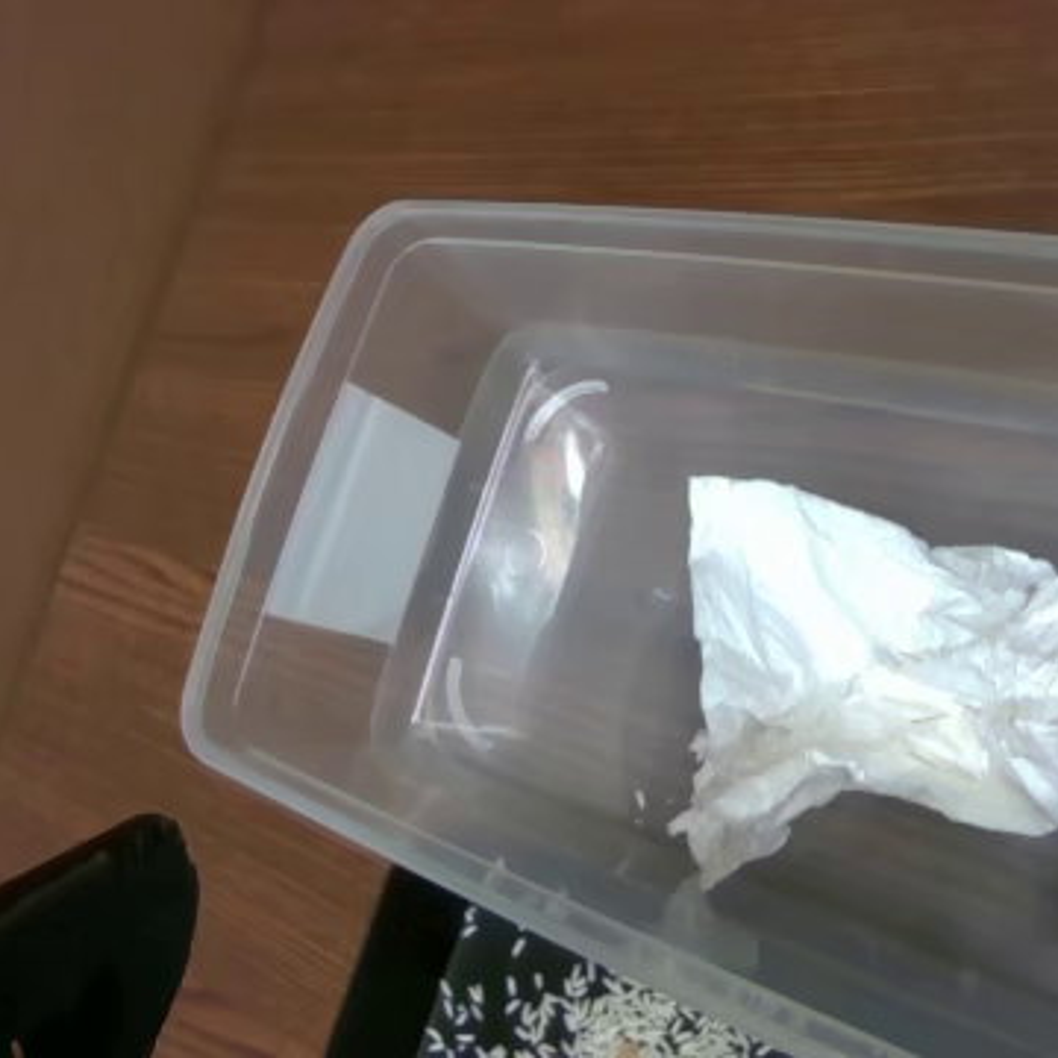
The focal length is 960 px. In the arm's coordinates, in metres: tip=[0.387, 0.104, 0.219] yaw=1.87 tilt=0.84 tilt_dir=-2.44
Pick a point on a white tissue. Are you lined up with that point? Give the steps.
White tissue: at (903, 680)
Where the gripper would land if lowered straight down: (938, 843)
Offset right in the image ≈ -0.002 m
Offset up in the image ≈ 0.045 m
Image right, in the arm's axes = (cos(yaw), sin(yaw)) = (cos(1.87), sin(1.87)) = (-0.295, 0.956)
Image up, in the arm's axes = (-sin(yaw), cos(yaw)) = (-0.956, -0.295)
Move = offset right · image right + offset up · image up = -0.002 · (-0.295, 0.956) + 0.045 · (-0.956, -0.295) = (-0.042, -0.015) m
Target = tip + move = (0.387, 0.104) + (-0.042, -0.015) = (0.345, 0.089) m
Length of the move = √((-0.042)² + (-0.015)²) = 0.045 m
Lined up (within 0.02 m)? 0.045 ≥ 0.02, so no
